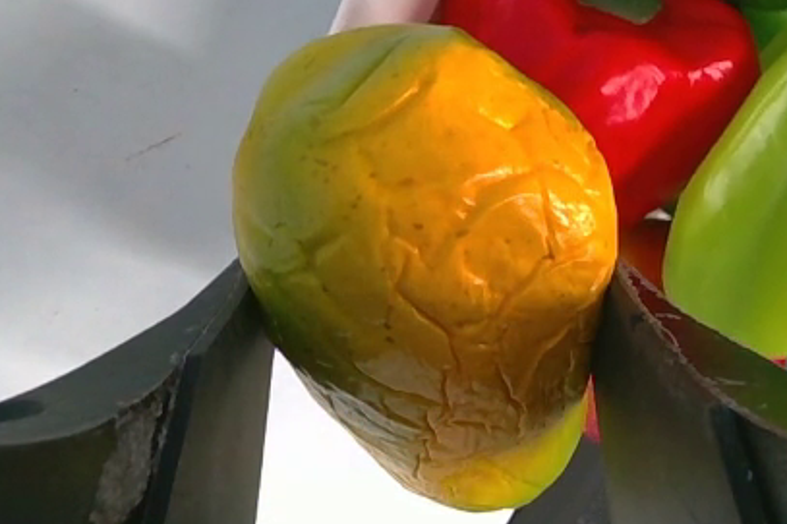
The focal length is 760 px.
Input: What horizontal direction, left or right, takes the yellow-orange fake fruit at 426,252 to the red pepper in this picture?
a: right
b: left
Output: a
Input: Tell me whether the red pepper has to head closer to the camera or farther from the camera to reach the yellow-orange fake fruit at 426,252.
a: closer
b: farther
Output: a
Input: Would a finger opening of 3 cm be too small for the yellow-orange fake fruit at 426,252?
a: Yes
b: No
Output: a
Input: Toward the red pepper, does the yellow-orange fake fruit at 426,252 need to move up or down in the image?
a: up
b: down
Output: a
